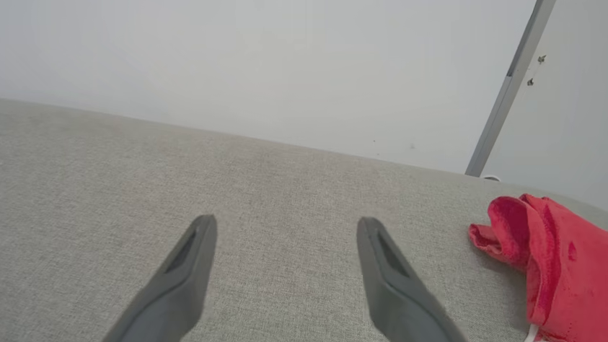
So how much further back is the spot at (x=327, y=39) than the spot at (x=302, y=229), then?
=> 269 mm.
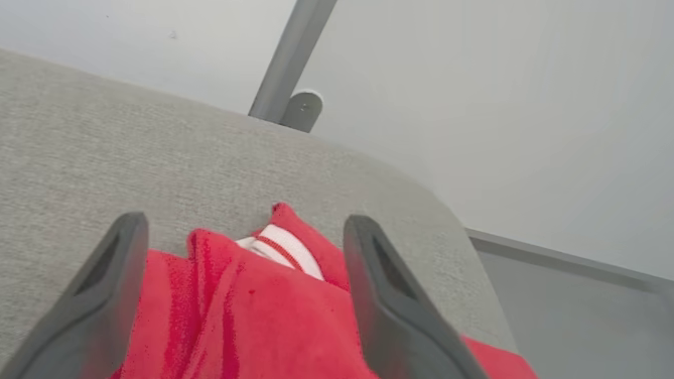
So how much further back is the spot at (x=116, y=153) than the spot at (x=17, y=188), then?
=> 49 mm.
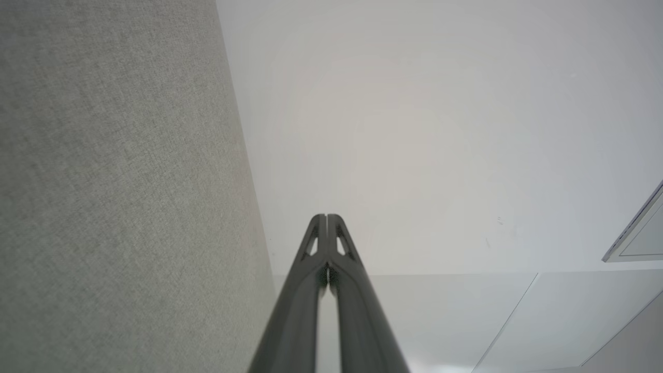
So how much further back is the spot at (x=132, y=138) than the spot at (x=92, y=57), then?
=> 27 mm.
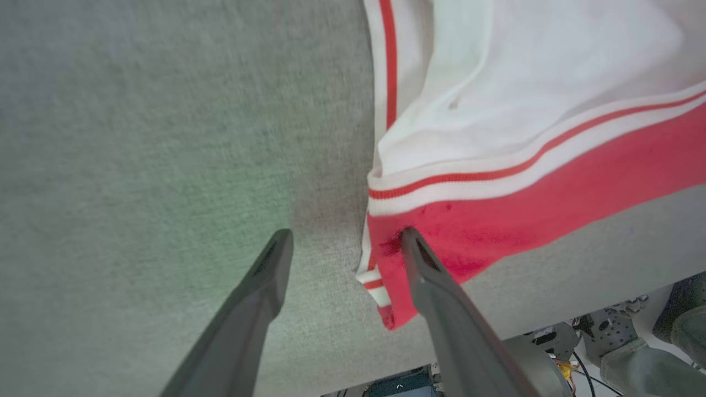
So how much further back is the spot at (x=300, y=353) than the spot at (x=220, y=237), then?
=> 32 mm.
